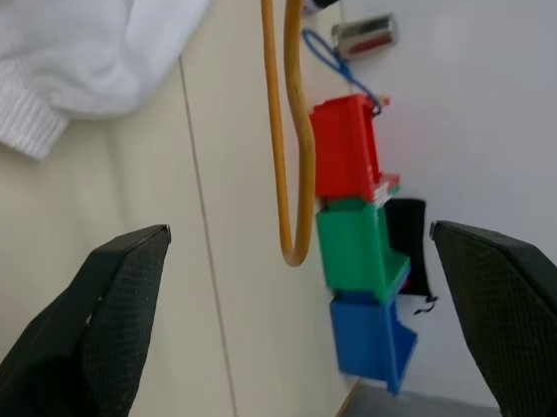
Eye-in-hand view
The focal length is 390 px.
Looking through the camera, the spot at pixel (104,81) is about 0.201 meters away.
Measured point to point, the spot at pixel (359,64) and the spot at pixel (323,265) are 0.351 meters apart.
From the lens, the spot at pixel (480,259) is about 0.082 meters away.
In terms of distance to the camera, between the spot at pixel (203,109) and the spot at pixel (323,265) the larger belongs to the spot at pixel (323,265).
